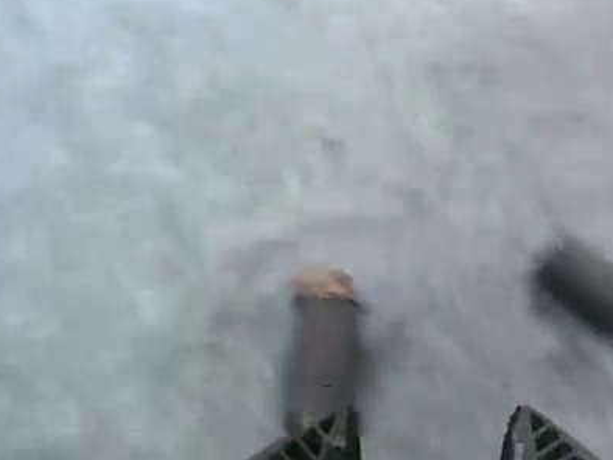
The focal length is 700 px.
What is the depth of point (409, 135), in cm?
23.3
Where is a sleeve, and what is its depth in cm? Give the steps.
Pixel: (321, 356)
Edge pixels: (287, 348), (362, 355)
Size in pixels = √((362 − 287)² + (355 − 348)²) = 75 px
Real size ≈ 2.0 cm
Depth = focal length × real size ÷ size in pixels = 700 × 2.0 ÷ 75 = 18.7 cm
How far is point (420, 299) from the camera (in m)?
0.205
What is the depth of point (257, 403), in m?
0.186
